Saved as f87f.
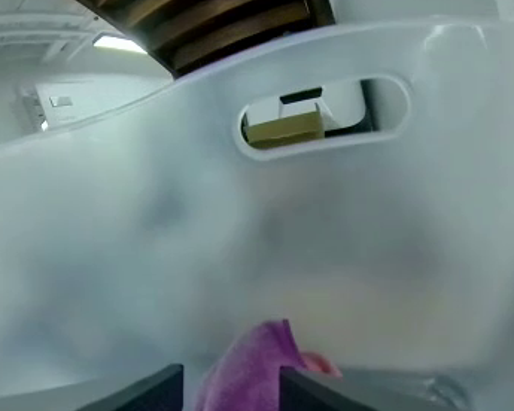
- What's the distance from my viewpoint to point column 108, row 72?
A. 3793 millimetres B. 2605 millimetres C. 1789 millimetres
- B.
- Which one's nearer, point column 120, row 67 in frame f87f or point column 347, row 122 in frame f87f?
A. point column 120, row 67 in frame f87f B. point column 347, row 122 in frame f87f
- B.
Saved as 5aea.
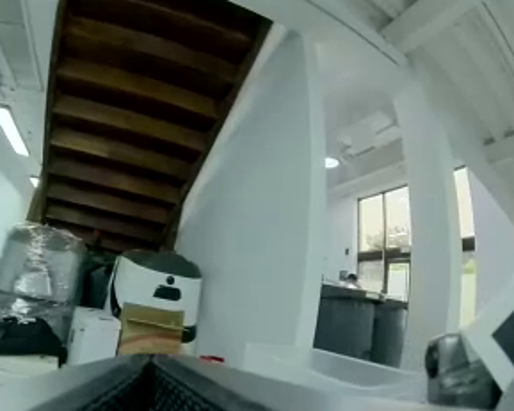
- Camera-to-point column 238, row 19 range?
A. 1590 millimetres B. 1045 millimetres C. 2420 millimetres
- A.
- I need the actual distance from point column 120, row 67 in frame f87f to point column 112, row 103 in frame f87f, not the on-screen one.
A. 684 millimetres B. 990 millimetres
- A.
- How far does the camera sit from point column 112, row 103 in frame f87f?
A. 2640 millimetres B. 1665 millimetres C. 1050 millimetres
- A.
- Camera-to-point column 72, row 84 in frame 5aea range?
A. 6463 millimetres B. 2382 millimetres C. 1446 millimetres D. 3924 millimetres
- C.
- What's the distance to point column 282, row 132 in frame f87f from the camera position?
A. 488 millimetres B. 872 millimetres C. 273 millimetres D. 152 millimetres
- B.
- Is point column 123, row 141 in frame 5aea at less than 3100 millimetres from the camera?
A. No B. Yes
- B.
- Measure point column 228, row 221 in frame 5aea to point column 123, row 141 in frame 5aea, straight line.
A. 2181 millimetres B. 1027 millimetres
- B.
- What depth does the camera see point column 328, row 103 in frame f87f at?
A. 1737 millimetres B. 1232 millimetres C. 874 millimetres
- C.
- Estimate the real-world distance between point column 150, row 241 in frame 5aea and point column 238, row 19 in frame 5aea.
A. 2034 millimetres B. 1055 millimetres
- A.
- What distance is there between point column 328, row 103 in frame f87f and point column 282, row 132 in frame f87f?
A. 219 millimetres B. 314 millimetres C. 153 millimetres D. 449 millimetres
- A.
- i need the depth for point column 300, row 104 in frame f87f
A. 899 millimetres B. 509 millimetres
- A.
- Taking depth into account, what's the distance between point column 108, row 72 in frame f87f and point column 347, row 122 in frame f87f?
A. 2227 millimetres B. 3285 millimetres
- B.
